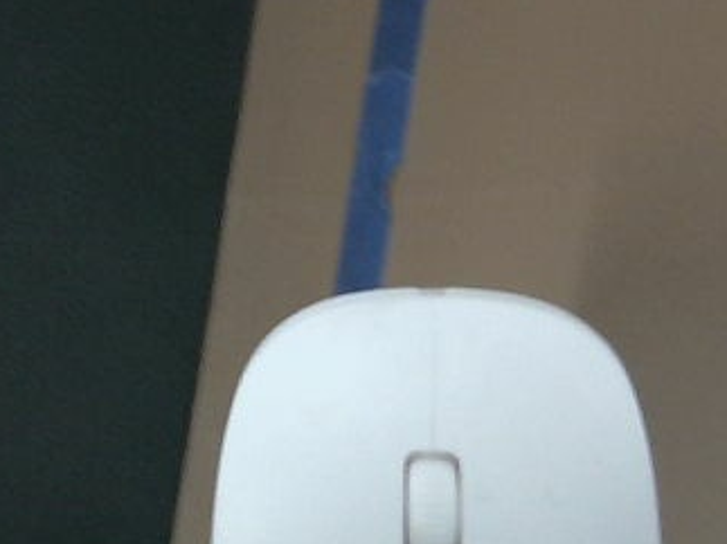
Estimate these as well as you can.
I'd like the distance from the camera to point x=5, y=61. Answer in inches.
About 8.8 in from the camera.
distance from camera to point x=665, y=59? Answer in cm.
Point x=665, y=59 sits about 22.2 cm away.
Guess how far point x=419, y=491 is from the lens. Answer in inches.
Approximately 5.4 in.
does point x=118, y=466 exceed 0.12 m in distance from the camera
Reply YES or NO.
YES
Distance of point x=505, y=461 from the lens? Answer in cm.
Somewhere near 13.7 cm.
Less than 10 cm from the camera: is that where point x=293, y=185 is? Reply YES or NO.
NO
